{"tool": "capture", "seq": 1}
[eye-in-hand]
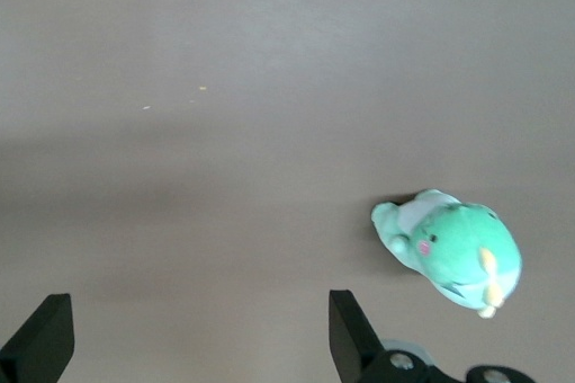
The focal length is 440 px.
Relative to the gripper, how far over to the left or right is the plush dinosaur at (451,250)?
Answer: Right: 9.5 inches.
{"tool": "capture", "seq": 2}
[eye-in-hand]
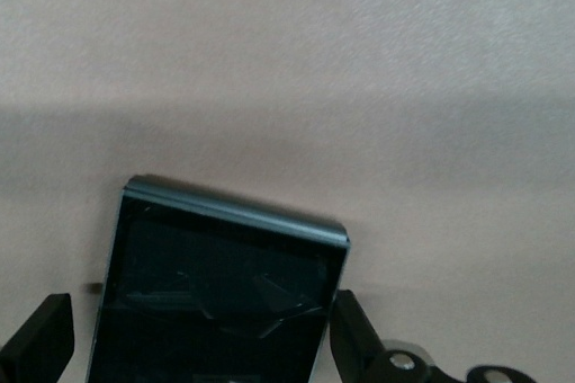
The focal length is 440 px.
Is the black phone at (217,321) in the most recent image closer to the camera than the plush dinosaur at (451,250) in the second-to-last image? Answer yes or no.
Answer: Yes.
